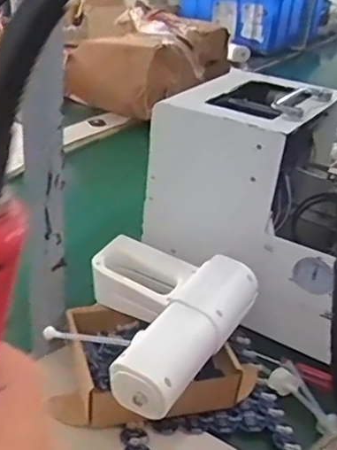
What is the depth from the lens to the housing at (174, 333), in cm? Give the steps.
Edges: (146, 244), (146, 419)
Actual span parallel to the image plane ≈ 18.8 cm
Apparent span = 419 − 244 = 175 px
Focal length ≈ 560 px
Depth = focal length × actual span / apparent span = 560 × 18.8 / 175 = 60.2 cm
